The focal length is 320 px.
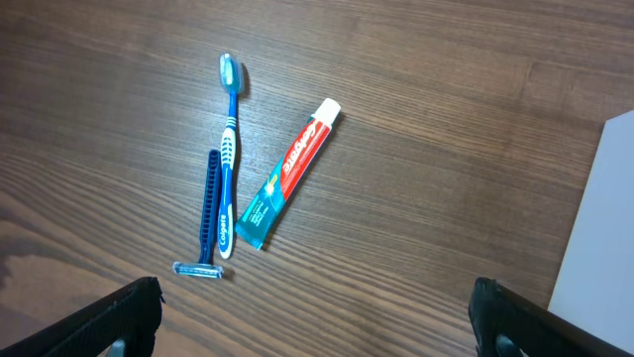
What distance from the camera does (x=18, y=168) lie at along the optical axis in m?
0.33

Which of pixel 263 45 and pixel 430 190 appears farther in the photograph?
pixel 263 45

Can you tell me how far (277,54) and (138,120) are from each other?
15.6 centimetres

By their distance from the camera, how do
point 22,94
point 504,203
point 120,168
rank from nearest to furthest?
point 504,203, point 120,168, point 22,94

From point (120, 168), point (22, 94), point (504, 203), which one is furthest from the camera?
point (22, 94)

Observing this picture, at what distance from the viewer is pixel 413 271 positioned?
271mm

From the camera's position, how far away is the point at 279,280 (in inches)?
11.11

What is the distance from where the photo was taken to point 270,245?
288 mm

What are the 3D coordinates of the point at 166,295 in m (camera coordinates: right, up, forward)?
(-0.137, -0.105, 0.291)

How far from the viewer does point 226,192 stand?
289 mm

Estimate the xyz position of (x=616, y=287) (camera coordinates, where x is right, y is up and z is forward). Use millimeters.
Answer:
(178, -64, 190)

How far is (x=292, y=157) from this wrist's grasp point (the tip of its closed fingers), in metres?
0.19

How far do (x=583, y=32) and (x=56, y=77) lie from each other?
52.4 cm

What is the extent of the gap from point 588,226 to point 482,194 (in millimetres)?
75

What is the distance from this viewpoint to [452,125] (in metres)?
0.29

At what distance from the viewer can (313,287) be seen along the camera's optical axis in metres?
0.28

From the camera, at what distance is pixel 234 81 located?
299mm

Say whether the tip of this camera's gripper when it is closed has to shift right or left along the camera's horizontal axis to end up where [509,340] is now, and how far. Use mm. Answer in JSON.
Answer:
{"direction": "right", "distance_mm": 48}

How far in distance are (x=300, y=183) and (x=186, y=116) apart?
0.439 feet

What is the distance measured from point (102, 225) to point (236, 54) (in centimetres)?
21.3

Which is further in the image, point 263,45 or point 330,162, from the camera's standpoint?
point 263,45

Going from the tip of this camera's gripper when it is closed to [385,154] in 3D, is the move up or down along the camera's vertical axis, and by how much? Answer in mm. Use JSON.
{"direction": "up", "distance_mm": 56}

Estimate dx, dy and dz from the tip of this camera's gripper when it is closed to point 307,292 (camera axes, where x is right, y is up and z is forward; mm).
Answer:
(-7, -64, 183)

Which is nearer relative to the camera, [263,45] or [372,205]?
[372,205]

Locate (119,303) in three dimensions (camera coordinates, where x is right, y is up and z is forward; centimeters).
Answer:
(-4.7, -3.0, 7.6)

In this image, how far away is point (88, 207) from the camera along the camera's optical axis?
0.31m

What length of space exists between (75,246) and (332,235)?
249 mm
